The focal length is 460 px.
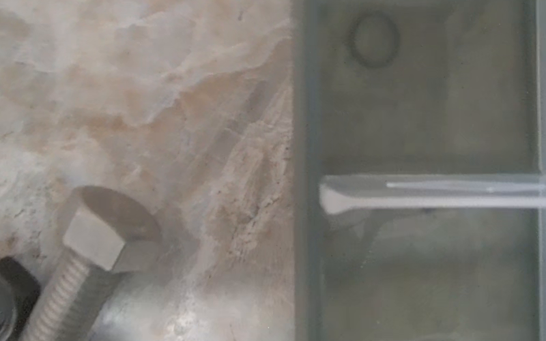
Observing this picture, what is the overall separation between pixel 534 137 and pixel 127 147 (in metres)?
0.120

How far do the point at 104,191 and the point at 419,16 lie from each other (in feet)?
0.336

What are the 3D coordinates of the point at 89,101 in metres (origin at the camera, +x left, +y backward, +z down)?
(0.054, -0.133, -0.020)

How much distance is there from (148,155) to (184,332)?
4.9 cm

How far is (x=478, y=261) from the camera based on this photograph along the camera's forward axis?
13.8 centimetres

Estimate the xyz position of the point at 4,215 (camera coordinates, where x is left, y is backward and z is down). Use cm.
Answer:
(7.7, -13.5, 1.1)

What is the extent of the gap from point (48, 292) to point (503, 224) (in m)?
0.128

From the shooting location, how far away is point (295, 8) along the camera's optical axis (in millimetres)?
133

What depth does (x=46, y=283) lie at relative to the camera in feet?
0.447

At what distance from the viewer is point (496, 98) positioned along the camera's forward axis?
5.28 inches

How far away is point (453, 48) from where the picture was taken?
133 millimetres

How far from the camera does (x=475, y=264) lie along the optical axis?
0.452 feet

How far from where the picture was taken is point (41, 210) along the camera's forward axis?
0.443 feet

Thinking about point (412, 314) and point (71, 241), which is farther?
point (412, 314)

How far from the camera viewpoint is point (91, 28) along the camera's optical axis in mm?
132
